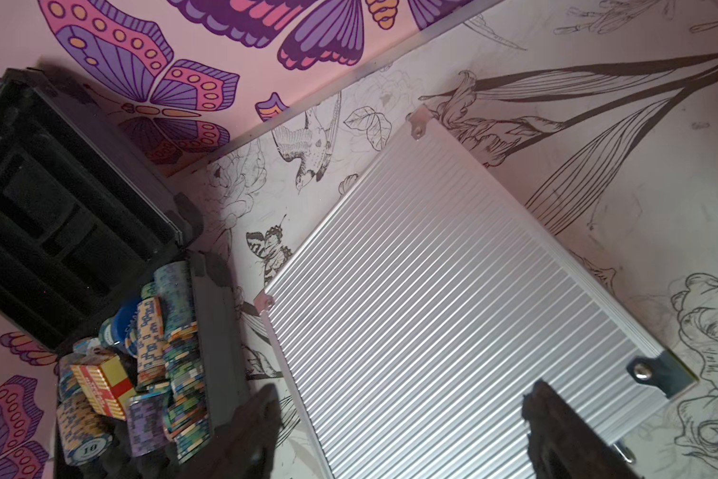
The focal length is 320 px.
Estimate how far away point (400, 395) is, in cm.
20.0
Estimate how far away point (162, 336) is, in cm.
32.1
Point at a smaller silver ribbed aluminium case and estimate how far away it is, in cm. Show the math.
Position in the image: (449, 295)
Endpoints: (328, 472), (557, 243)
Size in pixels = √((557 - 328)² + (472 - 243)²) = 324 px
Real size ≈ 19.9 cm
Depth = focal length × real size / size in pixels = 320 × 19.9 / 324 = 19.7 cm
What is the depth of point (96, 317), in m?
0.427
